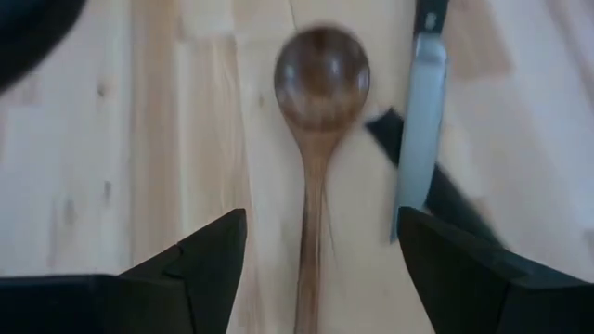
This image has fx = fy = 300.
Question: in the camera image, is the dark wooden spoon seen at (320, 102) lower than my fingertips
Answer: no

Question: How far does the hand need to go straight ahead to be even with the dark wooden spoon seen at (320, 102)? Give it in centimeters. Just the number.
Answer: 8.7

